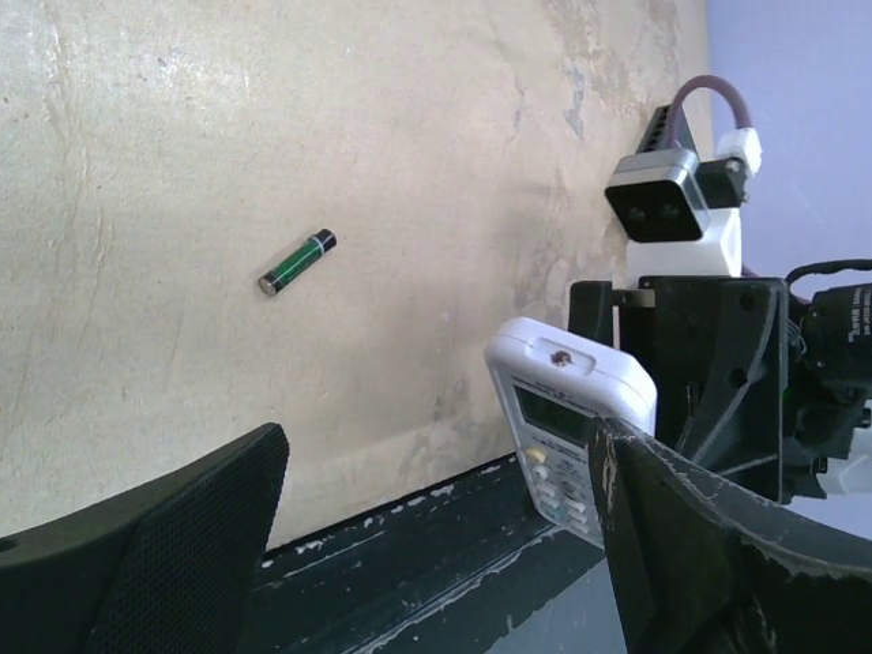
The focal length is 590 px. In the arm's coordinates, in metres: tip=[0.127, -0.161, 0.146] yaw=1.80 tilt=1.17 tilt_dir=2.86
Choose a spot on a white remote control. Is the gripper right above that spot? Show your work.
White remote control: pixel (566, 378)
Where the gripper would land: (196, 409)
Gap right in the image ≈ 0.029 m
Gap up in the image ≈ 0.013 m
Image right, in the arm's axes = (cos(yaw), sin(yaw)) = (cos(1.80), sin(1.80)) = (-0.227, 0.974)
Image up, in the arm's axes = (-sin(yaw), cos(yaw)) = (-0.974, -0.227)
Move = gap right × image right + gap up × image up = 0.029 × (-0.227, 0.974) + 0.013 × (-0.974, -0.227) = (-0.019, 0.025) m
New position = tip + move = (0.127, -0.161) + (-0.019, 0.025) = (0.108, -0.136) m
Distance to move = √((-0.019)² + 0.025²) = 0.031 m
Lined up (within 0.02 m)? 0.031 ≥ 0.02, so no
